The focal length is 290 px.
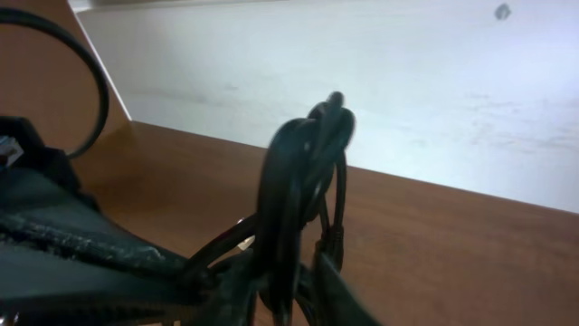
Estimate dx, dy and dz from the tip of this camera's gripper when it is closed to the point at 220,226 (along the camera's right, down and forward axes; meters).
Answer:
(-0.138, 0.100, 0.512)

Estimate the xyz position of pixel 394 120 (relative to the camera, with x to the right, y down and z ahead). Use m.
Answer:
(0.213, -0.080, 0.580)

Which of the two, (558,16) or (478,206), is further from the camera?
(478,206)

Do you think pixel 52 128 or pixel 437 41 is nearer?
pixel 437 41

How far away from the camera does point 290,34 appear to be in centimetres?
57.7

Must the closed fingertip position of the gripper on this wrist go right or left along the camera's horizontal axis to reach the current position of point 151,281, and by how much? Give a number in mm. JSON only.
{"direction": "left", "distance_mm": 47}

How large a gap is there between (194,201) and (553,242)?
2.252 feet

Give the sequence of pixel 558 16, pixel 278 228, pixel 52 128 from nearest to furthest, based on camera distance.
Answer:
pixel 278 228 < pixel 558 16 < pixel 52 128

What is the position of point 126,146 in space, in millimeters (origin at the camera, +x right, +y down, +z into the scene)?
(-509, -48, 923)

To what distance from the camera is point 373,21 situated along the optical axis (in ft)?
1.609

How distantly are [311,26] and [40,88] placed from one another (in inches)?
30.80

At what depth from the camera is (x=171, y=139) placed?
92.1cm

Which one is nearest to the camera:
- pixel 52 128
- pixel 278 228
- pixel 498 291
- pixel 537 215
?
pixel 278 228

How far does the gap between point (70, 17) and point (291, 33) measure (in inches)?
28.24

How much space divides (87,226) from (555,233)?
0.666 m

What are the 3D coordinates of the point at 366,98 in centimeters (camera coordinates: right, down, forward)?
(15.7, -12.5, 58.0)

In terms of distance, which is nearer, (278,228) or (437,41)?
(278,228)

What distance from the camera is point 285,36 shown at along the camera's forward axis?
1.918ft

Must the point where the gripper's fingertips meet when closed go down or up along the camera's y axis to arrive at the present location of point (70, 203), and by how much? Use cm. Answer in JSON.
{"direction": "up", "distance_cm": 2.0}

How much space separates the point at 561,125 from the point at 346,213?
0.372 m

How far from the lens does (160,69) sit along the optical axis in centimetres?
82.4

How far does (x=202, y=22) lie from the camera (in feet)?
2.163

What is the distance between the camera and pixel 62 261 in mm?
92

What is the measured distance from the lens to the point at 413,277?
0.468m

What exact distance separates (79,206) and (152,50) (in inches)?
32.05

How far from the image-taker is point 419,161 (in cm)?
60.8

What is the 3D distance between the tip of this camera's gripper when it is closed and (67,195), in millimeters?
83
